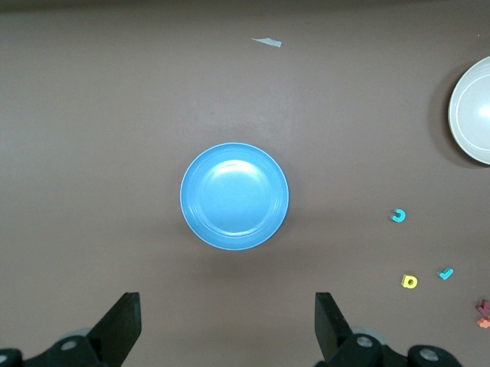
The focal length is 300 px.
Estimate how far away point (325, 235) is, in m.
0.569
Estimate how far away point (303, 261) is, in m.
0.574
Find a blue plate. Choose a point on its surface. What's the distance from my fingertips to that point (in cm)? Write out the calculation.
Where the fingertips would meet: pixel (228, 298), depth ≈ 16.4 cm
Blue plate: pixel (233, 196), depth ≈ 55.9 cm
Forward = object depth - fingertip depth = 55.9 - 16.4 = 39.5 cm
Right of the fingertips ≈ -1.5 cm
Down from the fingertips ≈ -4.5 cm
Total distance = sqrt(forward^2 + right^2 + down^2) = sqrt(39.5^2 + (-1.5)^2 + (-4.5)^2) = 39.8 cm
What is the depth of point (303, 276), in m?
0.576
